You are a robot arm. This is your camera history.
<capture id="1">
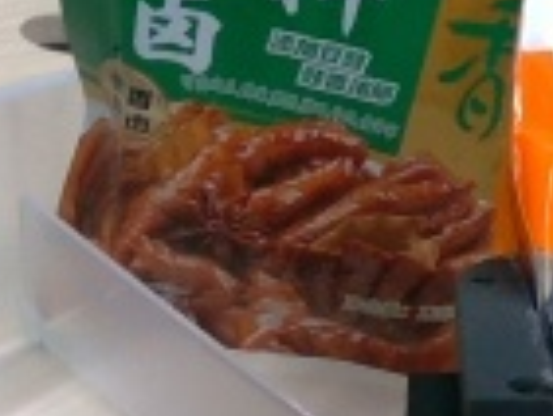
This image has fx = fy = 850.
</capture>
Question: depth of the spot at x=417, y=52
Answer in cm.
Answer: 23.4

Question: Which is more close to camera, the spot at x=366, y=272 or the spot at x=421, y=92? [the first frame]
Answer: spot at x=421, y=92

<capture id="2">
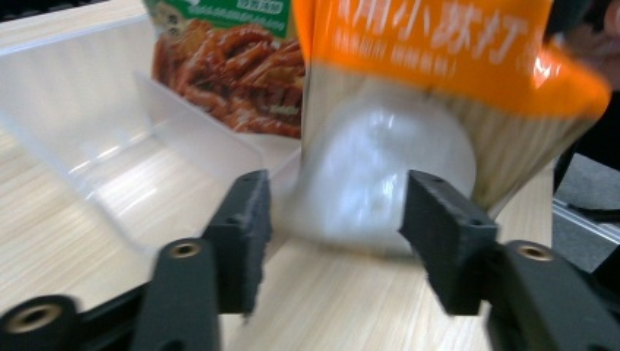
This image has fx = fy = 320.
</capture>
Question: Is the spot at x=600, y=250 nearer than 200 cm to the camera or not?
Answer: Yes.

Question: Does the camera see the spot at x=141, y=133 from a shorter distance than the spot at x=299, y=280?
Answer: No.

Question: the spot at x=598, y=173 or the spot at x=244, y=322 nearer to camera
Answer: spot at x=244, y=322

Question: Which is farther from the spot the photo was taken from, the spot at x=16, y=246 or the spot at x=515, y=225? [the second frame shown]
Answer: spot at x=515, y=225

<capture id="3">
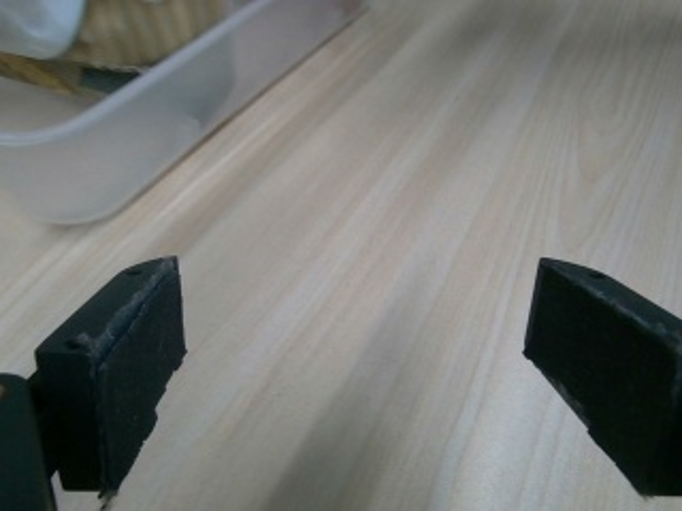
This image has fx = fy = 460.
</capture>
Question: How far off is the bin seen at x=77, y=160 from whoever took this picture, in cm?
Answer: 12.4

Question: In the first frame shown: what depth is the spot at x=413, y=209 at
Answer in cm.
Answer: 26.3

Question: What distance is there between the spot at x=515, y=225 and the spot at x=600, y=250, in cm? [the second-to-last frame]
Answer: 122.3

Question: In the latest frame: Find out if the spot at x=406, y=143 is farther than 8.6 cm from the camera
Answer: Yes.

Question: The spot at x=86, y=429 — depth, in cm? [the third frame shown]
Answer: 6.2

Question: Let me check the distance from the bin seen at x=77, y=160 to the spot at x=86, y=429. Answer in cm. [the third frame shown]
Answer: 8.8

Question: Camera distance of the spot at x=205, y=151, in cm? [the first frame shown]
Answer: 26.6

